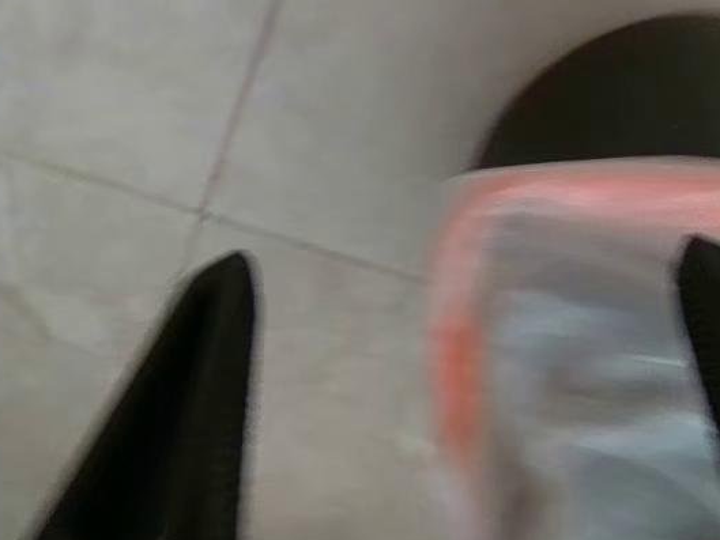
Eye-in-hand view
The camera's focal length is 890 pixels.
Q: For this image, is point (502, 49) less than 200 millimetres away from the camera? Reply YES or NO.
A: NO
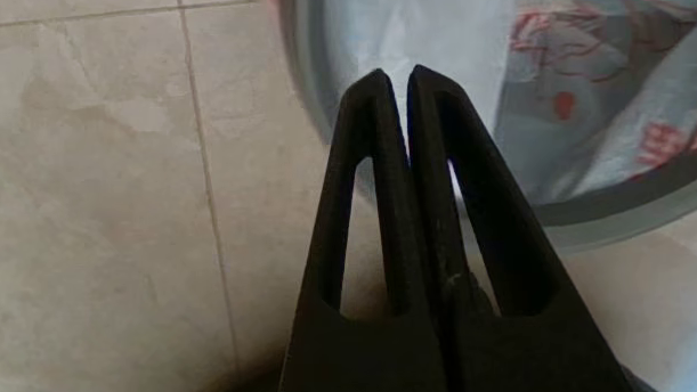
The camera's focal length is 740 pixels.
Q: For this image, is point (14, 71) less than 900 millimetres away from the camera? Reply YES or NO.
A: YES
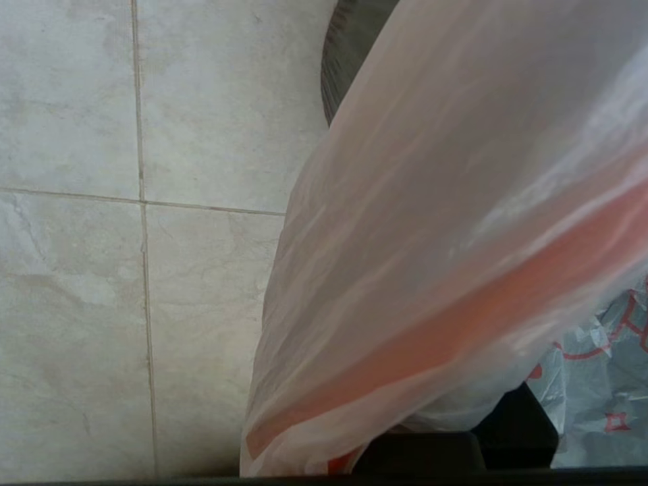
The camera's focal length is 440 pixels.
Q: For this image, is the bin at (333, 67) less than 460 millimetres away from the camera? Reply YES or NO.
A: YES
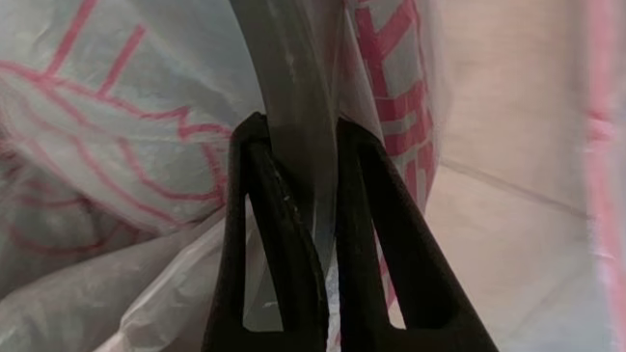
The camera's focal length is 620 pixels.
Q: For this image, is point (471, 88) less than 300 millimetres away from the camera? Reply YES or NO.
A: NO
